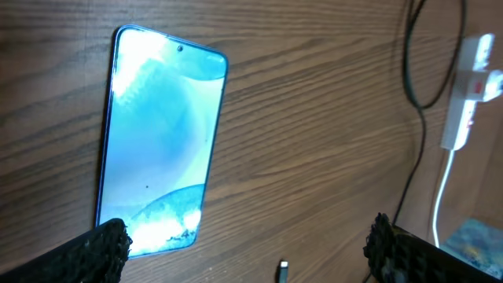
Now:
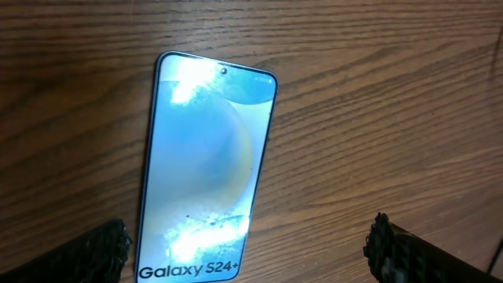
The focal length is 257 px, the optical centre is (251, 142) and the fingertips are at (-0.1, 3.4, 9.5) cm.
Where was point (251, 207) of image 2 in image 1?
[206, 178]
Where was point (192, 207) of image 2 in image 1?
[150, 180]
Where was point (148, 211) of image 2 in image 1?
[107, 183]
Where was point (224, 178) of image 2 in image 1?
[181, 150]
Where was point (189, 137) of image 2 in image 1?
[148, 110]
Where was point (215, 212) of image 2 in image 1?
[173, 183]
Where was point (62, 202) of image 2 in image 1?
[8, 177]
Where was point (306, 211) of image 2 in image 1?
[253, 180]
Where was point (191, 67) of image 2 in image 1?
[149, 42]
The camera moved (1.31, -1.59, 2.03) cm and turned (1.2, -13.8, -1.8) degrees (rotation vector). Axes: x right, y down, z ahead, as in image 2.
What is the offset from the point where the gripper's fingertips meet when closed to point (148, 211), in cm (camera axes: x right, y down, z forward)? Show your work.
In image 1: (107, 183)
Lens distortion: small
With the camera's turn undone = (107, 183) rotated by (-1.2, 13.8, 1.8) degrees = (178, 181)
Shift in x = 178 − 148 = 30 px
Pixels from centre = 178 − 251 = -73 px
Depth = (focal length × move right − pixels from centre × move ahead) ÷ shift = (257 × 1.31 − (-73) × 2.03) ÷ 30 = (336.67 − (-148.19)) ÷ 30 = 484.86 ÷ 30 = 16.2 cm
Right of the camera = (x − centre x) × depth ÷ focal length = (148 − 251) × 16.2 ÷ 257 = -6.5 cm
Down from the camera = (y − centre y) × depth ÷ focal length = (211 − 142) × 16.2 ÷ 257 = 4.3 cm
From the fingertips = (right, down, depth) − fingertips = (-6.5, 4.3, 16.2) − (-0.1, 3.4, 9.5) = (-6.4, 0.9, 6.7) cm
Would the fingertips close on that exact spot? no
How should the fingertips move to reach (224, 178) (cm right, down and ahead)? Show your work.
In image 1: (181, 150)
Lens distortion: small
With the camera's turn undone = (181, 150) rotated by (-1.2, 13.8, 1.8) degrees = (244, 154)
Shift in y = 154 − 178 = -24 px
Pixels from centre = 154 − 142 = 12 px
Depth = (focal length × move down − pixels from centre × move ahead) ÷ shift = (257 × (-1.59) − 12 × 2.03) ÷ (-24) = (-408.63 − 24.36) ÷ (-24) = -432.99 ÷ (-24) = 18.0 cm
Right of the camera = (x − centre x) × depth ÷ focal length = (224 − 251) × 18.0 ÷ 257 = -1.9 cm
Down from the camera = (y − centre y) × depth ÷ focal length = (178 − 142) × 18.0 ÷ 257 = 2.5 cm
From the fingertips = (right, down, depth) − fingertips = (-1.9, 2.5, 18.0) − (-0.1, 3.4, 9.5) = (-1.8, -0.9, 8.5) cm
Would the fingertips close on that exact spot? no
